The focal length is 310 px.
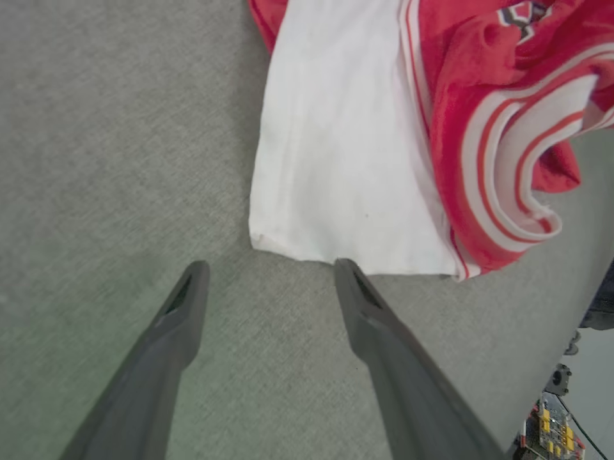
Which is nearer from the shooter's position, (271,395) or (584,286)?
(271,395)

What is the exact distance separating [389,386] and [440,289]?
0.521ft

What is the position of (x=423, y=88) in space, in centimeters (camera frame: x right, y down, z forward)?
(6.5, -8.0, 18.1)

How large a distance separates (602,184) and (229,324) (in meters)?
0.37

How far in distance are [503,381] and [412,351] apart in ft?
0.71

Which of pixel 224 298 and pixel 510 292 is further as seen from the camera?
pixel 510 292

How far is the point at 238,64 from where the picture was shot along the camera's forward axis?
168mm

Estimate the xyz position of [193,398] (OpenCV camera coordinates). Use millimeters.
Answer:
(-52, 78, 141)

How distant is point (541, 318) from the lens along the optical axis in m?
0.26

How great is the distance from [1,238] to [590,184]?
17.06 inches

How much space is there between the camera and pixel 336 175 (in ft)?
0.53

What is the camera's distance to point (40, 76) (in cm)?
13.0

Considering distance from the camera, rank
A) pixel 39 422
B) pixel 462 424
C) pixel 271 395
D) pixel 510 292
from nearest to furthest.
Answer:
pixel 462 424 → pixel 39 422 → pixel 271 395 → pixel 510 292

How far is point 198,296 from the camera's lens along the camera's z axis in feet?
0.29

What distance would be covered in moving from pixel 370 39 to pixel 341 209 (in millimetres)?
94

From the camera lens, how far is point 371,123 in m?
0.17

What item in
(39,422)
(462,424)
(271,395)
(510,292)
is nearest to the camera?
(462,424)

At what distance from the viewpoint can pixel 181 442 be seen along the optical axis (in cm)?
13.7

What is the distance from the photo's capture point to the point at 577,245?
289mm

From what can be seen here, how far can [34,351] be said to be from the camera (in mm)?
117

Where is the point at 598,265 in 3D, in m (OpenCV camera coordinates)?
(0.263, 0.032, 0.302)

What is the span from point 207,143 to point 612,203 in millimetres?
385
